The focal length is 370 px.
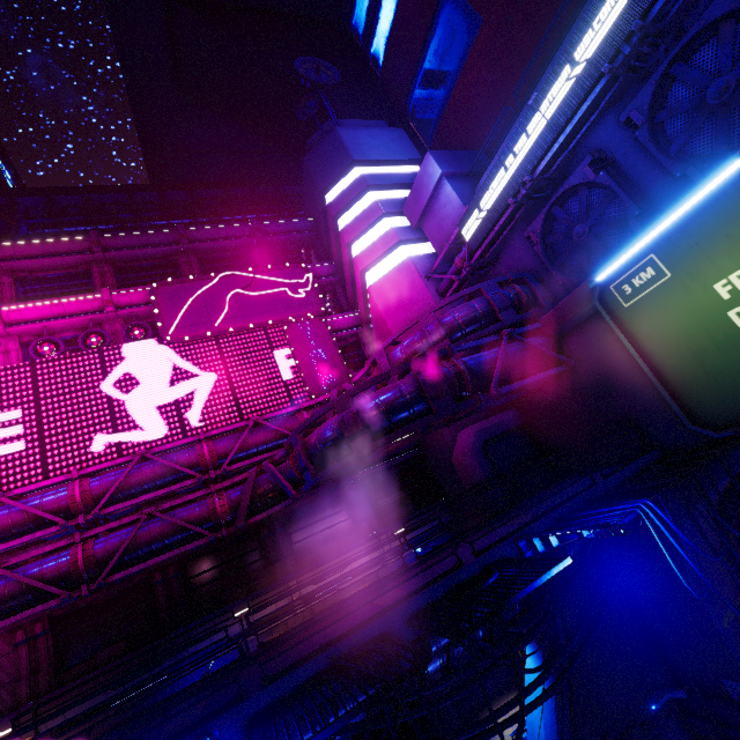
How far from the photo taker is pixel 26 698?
14.2 meters

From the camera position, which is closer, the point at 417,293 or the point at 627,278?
the point at 627,278

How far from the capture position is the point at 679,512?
40.6 feet

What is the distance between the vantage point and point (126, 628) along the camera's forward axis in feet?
53.8

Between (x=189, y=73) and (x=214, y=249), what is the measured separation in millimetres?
31428

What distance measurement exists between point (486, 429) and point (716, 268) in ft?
31.0

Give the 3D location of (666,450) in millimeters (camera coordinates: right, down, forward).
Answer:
(9819, 2661, 12250)

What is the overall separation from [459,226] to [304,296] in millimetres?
11031

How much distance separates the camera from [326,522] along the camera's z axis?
20719 mm

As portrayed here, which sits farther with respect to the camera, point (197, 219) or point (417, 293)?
point (197, 219)

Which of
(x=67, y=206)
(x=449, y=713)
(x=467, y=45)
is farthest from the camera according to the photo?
(x=67, y=206)

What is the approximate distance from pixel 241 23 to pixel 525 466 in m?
50.8

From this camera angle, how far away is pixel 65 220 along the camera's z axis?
3067 cm

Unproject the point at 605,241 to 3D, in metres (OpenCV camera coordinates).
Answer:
(9.34, -5.12, 14.69)

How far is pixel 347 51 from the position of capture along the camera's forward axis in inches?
1677

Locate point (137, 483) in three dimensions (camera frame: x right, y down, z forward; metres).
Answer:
(-10.21, 4.99, 16.22)

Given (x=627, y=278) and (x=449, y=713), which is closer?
(x=627, y=278)

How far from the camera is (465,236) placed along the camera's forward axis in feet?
61.4

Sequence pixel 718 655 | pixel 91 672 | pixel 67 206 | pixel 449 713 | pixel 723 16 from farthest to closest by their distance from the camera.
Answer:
1. pixel 67 206
2. pixel 449 713
3. pixel 91 672
4. pixel 718 655
5. pixel 723 16

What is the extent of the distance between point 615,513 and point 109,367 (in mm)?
22356

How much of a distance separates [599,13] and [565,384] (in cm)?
1217

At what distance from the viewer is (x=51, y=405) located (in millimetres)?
17750

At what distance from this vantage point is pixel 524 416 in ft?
56.9
